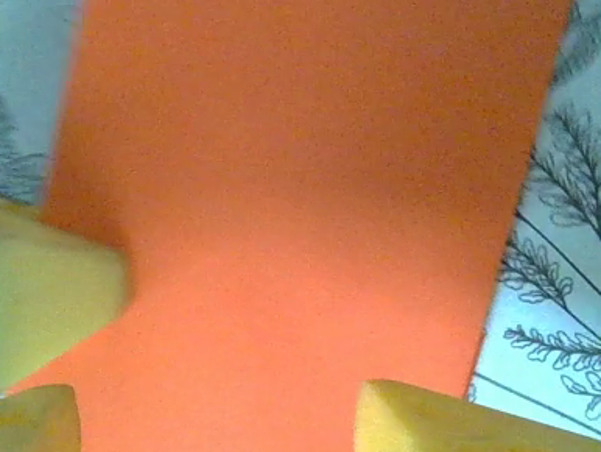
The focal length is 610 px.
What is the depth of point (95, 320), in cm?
13.5
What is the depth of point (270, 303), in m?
0.137
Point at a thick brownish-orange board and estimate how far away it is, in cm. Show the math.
Pixel: (324, 17)
Opposite edges: (65, 121), (510, 215)
Size in the image = √((510 - 65)² + (215 - 121)²) = 455 px
Real size ≈ 10.6 cm
Depth = focal length × real size / size in the image = 610 × 10.6 / 455 = 14.2 cm
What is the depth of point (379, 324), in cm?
12.7
